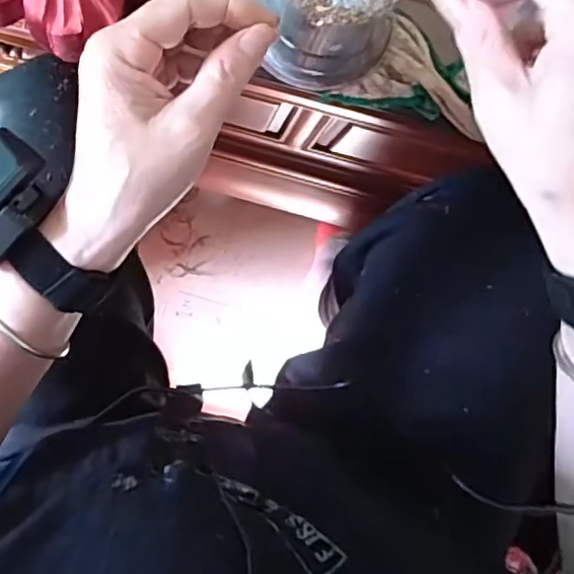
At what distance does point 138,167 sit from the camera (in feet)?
0.83

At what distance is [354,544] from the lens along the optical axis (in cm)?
26.5

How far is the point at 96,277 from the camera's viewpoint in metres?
0.28

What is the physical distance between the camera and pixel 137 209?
10.35 inches

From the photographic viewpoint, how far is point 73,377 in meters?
0.42

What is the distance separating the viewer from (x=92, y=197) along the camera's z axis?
0.26 m

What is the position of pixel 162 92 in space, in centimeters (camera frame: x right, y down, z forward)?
(-5.5, -8.5, 25.8)

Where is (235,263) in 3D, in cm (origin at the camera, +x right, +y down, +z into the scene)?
(-7.8, -4.0, 88.2)

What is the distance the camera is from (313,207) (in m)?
0.87

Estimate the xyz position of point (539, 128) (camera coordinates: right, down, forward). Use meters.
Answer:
(0.097, -0.067, 0.269)

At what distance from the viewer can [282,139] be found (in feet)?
1.77

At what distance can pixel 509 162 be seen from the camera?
0.28 meters
